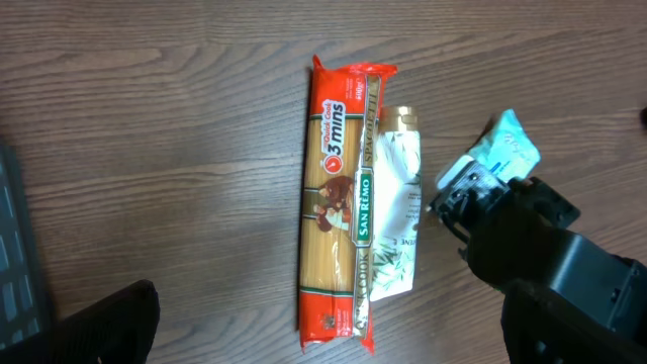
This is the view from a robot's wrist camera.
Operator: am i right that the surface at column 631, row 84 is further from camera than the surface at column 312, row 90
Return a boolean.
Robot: true
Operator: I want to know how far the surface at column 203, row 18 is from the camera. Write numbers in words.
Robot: thirty-four centimetres
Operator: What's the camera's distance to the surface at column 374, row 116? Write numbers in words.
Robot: thirty-four centimetres
